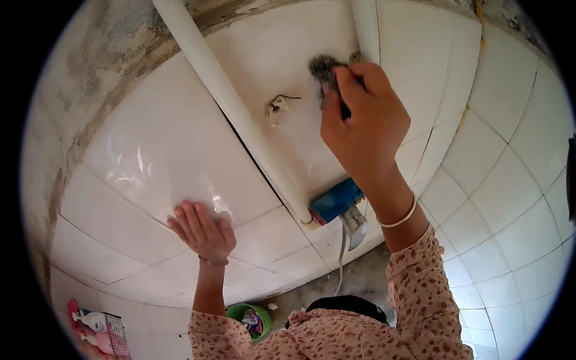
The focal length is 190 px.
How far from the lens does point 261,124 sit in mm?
197

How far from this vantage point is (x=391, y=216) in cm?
21.4

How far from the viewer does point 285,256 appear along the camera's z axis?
23.35 inches

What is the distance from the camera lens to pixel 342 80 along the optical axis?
0.500 ft

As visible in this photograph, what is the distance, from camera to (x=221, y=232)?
299mm

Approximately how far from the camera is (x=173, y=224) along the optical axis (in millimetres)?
250

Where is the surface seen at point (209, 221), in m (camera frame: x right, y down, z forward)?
(-0.148, 0.067, 0.268)

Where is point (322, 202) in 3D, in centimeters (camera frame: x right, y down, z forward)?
(4.2, 4.2, 35.1)

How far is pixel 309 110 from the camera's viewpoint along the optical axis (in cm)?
21.4

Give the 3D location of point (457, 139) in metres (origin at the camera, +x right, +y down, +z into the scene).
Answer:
(0.544, -0.143, 0.463)

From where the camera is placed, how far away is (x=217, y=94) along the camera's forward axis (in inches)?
5.57

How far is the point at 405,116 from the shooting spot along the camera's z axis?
15.6 centimetres
